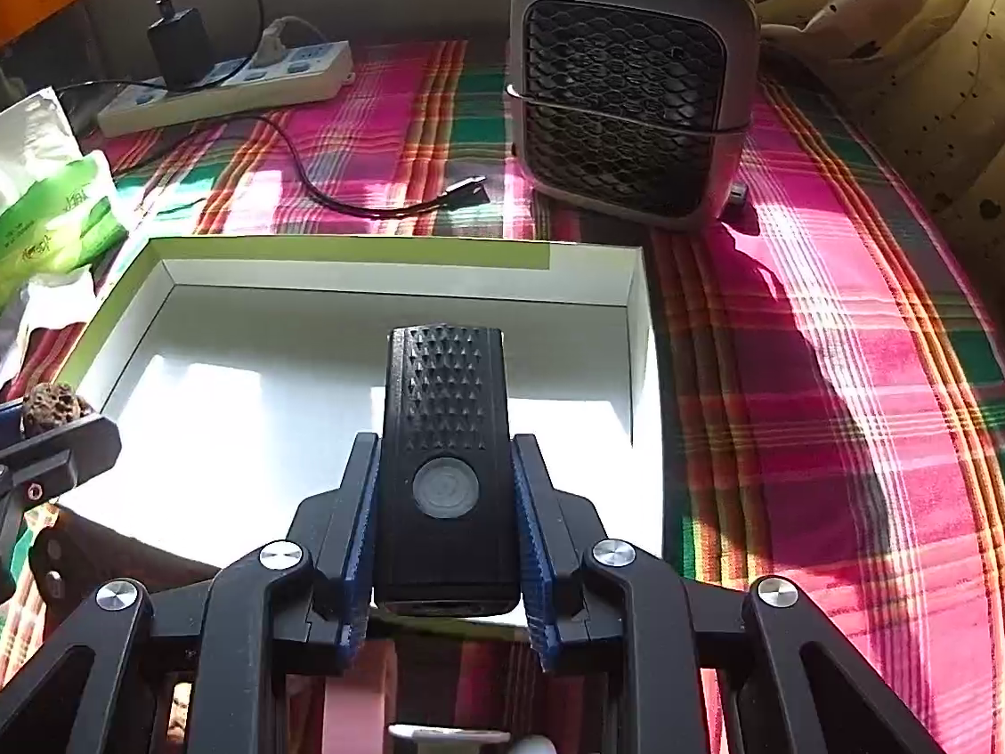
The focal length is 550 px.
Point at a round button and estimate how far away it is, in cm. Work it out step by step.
Location: (445, 484)
Endpoints: (412, 487), (479, 487)
Span in pixels = 479 − 412 = 67 px
Physical span ≈ 1.3 cm
Depth = focal length × physical span / span in pixels = 550 × 1.3 / 67 = 10.7 cm
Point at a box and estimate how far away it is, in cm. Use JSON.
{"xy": [238, 360], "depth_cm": 23.8}
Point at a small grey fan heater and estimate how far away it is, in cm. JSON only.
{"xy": [633, 54], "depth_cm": 20.4}
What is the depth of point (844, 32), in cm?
32.1
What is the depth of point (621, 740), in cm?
4.5
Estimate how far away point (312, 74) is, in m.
0.400
